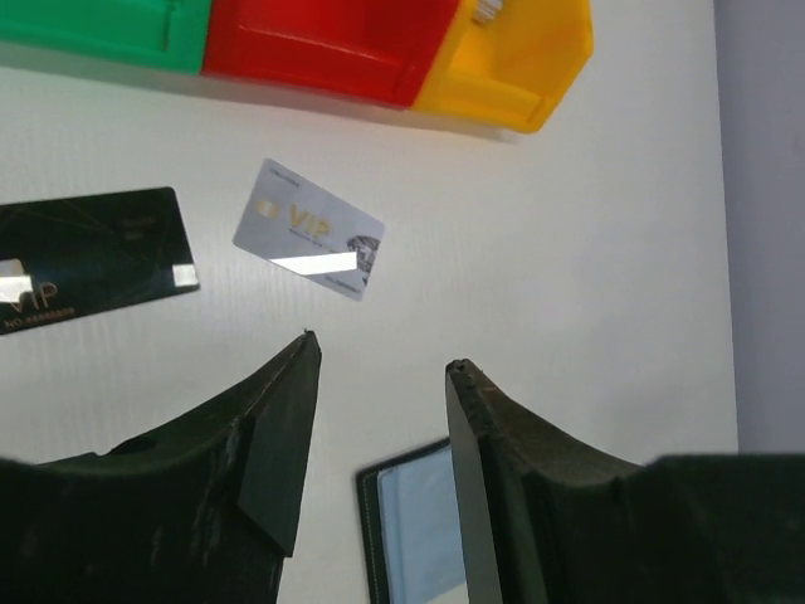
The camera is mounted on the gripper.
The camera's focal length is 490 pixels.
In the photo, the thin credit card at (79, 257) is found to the left of the gripper.
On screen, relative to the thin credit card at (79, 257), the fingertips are lower.
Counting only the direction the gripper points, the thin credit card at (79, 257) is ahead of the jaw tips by 78 millimetres.
